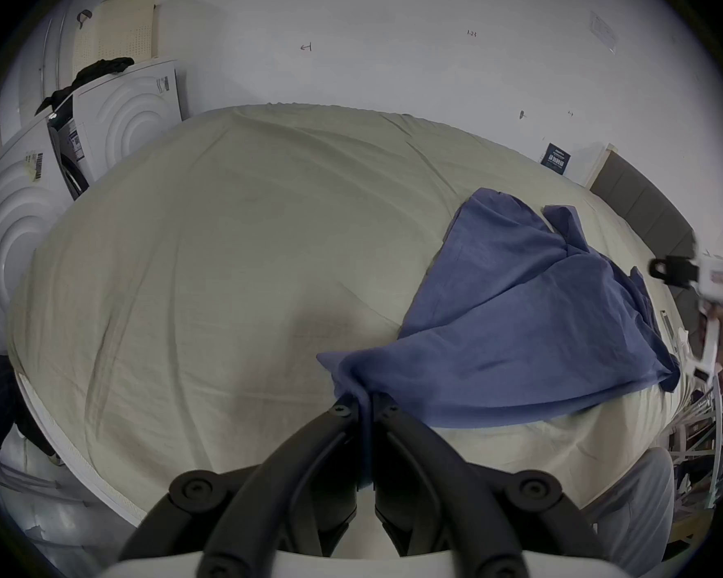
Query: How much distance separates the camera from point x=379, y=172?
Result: 31.9 centimetres
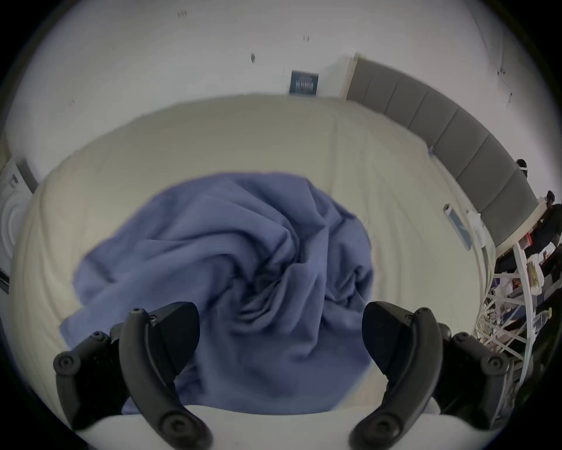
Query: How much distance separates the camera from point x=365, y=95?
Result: 63.9 centimetres
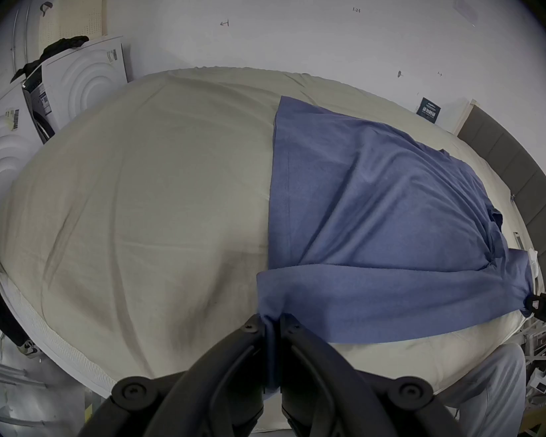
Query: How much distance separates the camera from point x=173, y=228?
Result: 16.1 centimetres
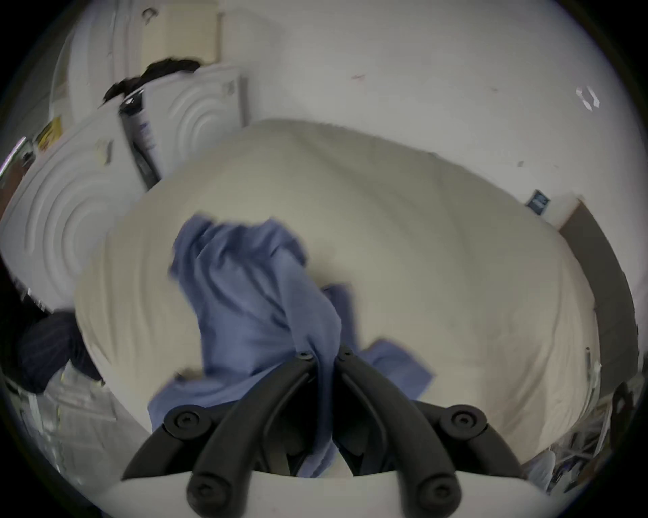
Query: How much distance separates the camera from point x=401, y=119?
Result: 71.6 centimetres
